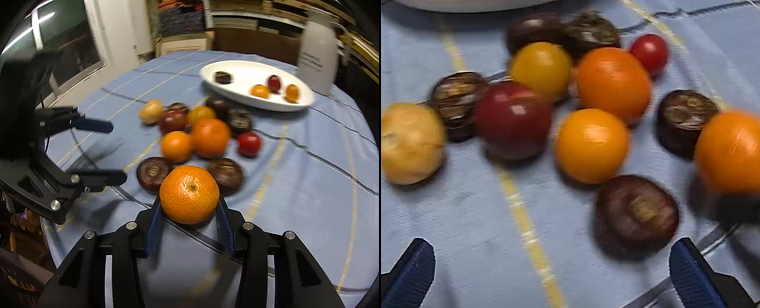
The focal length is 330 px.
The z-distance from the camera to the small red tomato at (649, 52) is 201 mm.
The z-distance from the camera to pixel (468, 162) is 176 mm.
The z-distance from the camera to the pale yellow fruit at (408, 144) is 145 mm.
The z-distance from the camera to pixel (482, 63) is 219 mm.
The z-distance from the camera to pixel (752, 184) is 127 mm.
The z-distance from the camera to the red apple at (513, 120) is 153 mm.
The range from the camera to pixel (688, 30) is 247 mm.
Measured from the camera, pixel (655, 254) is 150 mm away.
